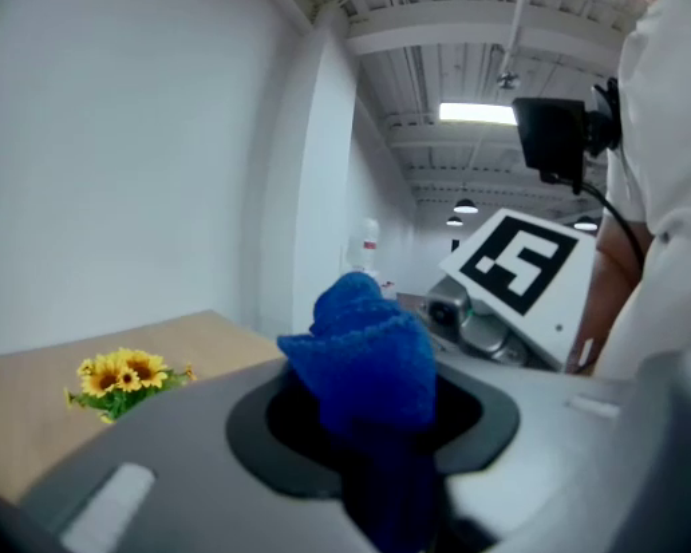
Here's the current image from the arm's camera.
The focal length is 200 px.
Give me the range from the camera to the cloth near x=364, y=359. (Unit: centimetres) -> About 7.2 cm
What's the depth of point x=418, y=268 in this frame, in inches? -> About 175.6 in
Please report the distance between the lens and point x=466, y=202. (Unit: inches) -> About 120.0 in
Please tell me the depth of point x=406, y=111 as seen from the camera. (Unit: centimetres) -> About 203.9 cm
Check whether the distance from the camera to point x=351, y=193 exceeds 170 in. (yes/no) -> No
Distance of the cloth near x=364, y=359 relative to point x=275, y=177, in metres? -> About 1.121 m
